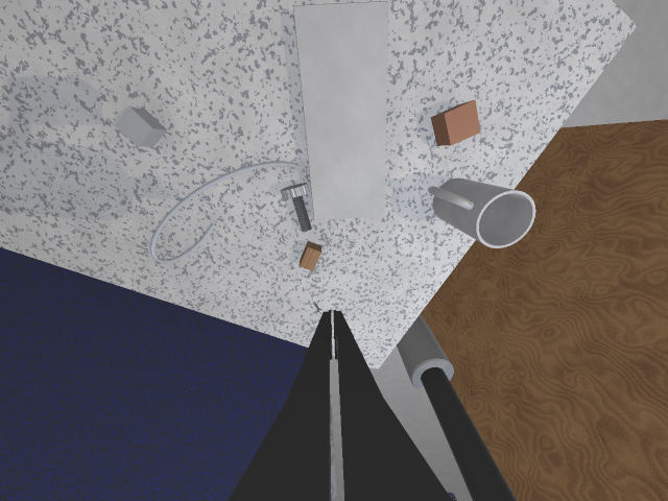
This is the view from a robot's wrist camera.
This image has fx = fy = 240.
**65 cm — is the cube at (456, 124) closer than that to the camera? Format: JSON**
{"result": true}

**Depth order question: does the box at (344, 104) come after the block at (310, 256) going away from the camera? Format: JSON**
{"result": false}

**depth from camera for the surface at (166, 256)
I need it in cm. Format: JSON**
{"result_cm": 37.5}

